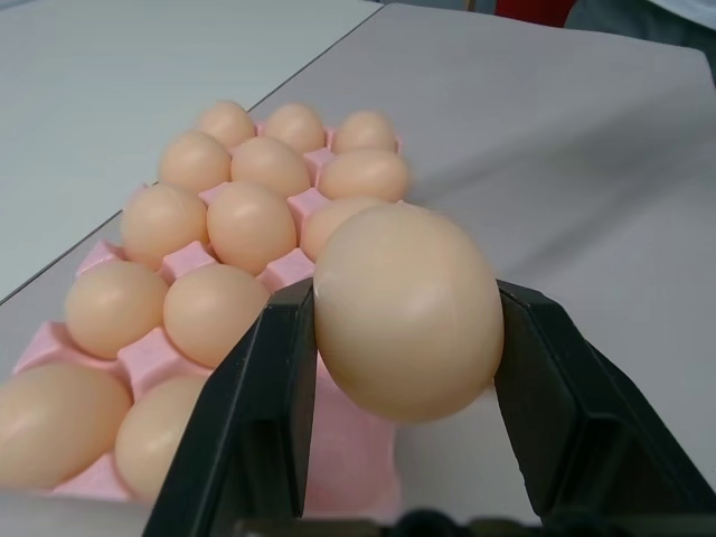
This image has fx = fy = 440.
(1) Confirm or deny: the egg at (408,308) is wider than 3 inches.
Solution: nope
